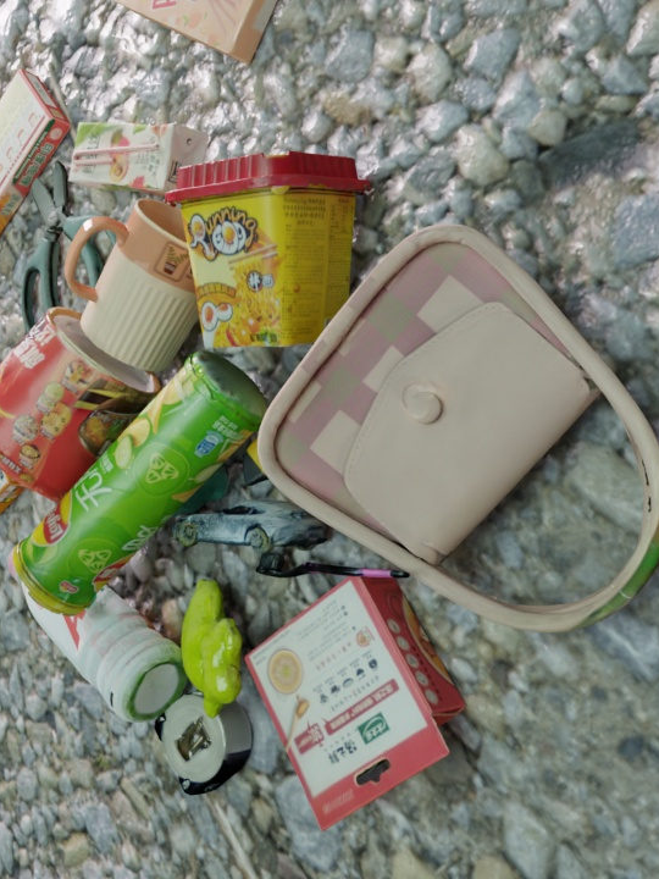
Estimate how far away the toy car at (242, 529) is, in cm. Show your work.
Edges: (173, 527), (329, 528)
Physical size: about 11.1 cm
Size in pixels = sqrt((329 - 173)^2 + (528 - 527)^2) = 156 px
Focal length: about 1120 px
Depth = focal length * physical size / size in pixels = 1120 * 11.1 / 156 = 79.7 cm
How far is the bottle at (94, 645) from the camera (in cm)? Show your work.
Edges: (23, 585), (143, 721)
Physical size: about 14.5 cm
Size in pixels = sqrt((143 - 23)^2 + (721 - 585)^2) = 181 px
Depth = focal length * physical size / size in pixels = 1120 * 14.5 / 181 = 89.7 cm
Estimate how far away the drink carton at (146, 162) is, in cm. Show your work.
Edges: (71, 154), (204, 159)
Physical size: about 10.7 cm
Size in pixels = sqrt((204 - 71)^2 + (159 - 154)^2) = 133 px
Depth = focal length * physical size / size in pixels = 1120 * 10.7 / 133 = 90.1 cm
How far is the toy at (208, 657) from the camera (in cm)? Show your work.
Edges: (212, 579), (212, 718)
Physical size: about 9.9 cm
Size in pixels = 718 - 579 = 139 px
Depth = focal length * physical size / size in pixels = 1120 * 9.9 / 139 = 79.8 cm
